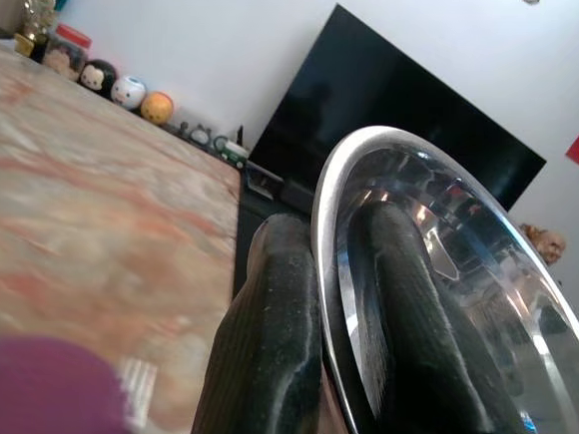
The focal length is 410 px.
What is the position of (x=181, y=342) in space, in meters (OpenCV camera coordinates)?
(-0.092, 0.107, 0.345)

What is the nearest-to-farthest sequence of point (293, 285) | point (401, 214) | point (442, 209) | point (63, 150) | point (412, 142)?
1. point (293, 285)
2. point (401, 214)
3. point (412, 142)
4. point (442, 209)
5. point (63, 150)

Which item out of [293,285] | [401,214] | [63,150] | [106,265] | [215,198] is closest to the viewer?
[293,285]

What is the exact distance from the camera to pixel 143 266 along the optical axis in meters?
0.41

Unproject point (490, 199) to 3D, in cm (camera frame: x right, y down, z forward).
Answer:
(8.8, -0.8, 17.2)

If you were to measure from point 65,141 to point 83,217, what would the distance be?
195 millimetres

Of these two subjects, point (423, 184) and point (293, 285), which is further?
point (423, 184)

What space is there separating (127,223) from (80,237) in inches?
2.87

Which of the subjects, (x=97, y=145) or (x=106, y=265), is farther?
(x=97, y=145)

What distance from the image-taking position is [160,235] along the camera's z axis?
0.48m

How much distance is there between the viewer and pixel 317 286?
0.07m

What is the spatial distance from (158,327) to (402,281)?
31.9cm

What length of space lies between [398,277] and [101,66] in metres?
1.55

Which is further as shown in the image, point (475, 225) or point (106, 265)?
point (106, 265)

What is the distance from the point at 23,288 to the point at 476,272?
313 millimetres

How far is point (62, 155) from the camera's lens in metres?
0.52

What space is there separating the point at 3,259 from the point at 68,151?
26.3cm

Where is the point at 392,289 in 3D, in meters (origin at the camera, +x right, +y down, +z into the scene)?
(0.017, 0.012, 0.067)

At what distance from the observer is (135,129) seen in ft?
2.53

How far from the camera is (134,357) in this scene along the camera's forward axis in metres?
0.31

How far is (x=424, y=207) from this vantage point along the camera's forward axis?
0.17m

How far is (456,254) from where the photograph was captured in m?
0.18

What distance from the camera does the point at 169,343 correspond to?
33.7 centimetres
